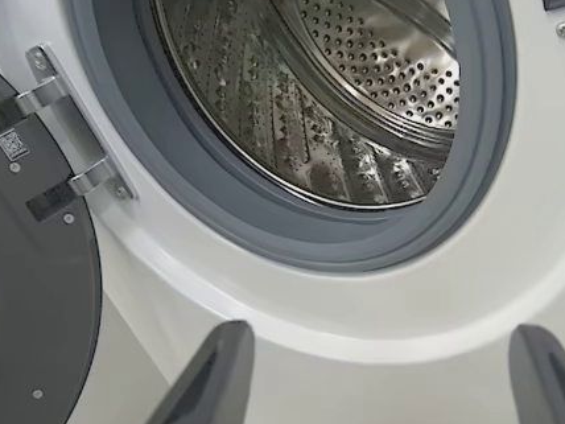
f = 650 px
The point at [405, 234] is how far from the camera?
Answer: 43.8 cm, roughly.
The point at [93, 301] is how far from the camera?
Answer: 55.5 cm, roughly.
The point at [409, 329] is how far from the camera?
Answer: 48.5 cm, roughly.
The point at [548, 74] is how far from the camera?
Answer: 32.4 cm, roughly.
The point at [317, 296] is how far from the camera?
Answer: 52.1 cm, roughly.
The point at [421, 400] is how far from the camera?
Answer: 50.0 cm, roughly.
